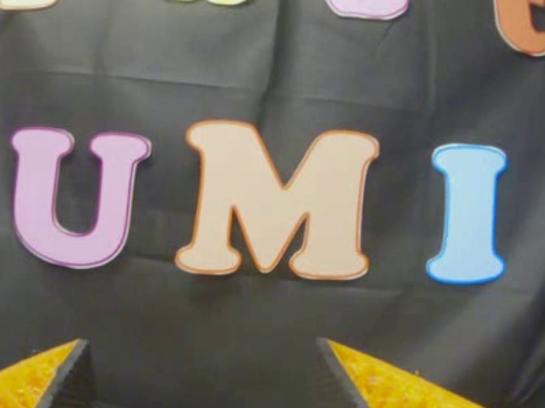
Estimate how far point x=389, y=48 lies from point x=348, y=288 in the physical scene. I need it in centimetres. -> 57.0 cm
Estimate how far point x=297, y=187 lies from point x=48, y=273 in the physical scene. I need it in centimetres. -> 52.6 cm
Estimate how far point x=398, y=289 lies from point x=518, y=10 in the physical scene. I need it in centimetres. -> 82.6 cm
